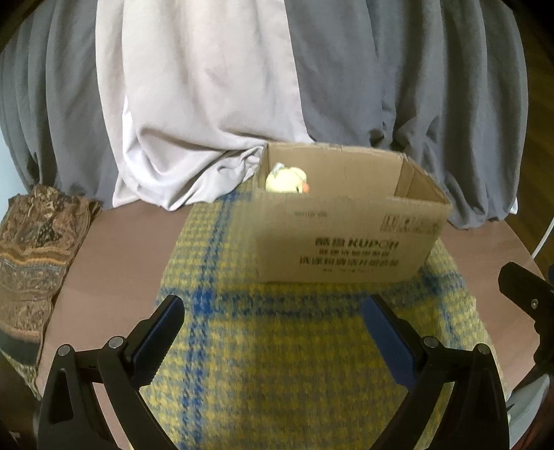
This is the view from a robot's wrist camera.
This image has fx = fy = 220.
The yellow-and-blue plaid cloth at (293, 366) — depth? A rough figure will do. 0.21 m
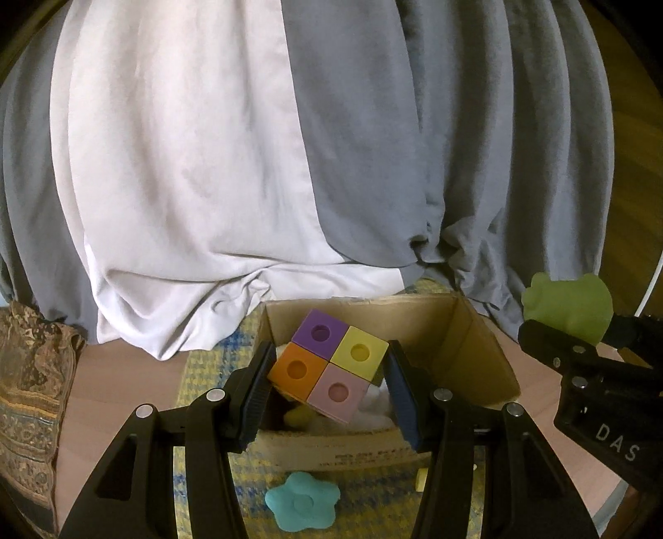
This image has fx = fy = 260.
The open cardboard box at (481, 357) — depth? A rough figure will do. 0.23 m
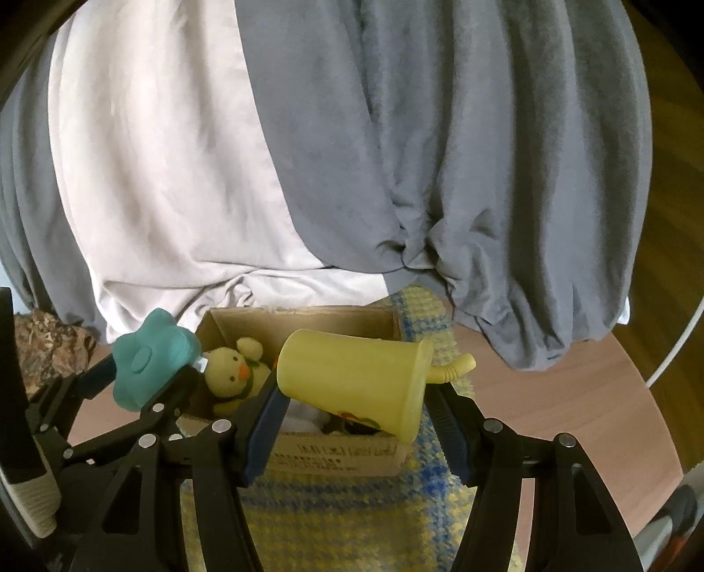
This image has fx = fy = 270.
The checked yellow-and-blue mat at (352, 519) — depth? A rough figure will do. 0.24 m
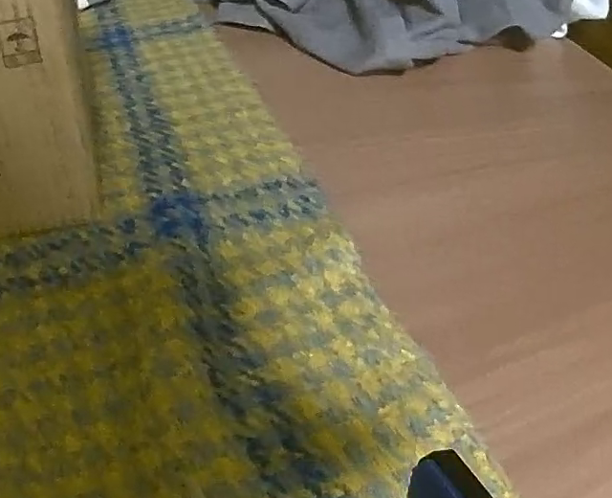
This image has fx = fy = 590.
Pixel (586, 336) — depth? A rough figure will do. 0.30 m
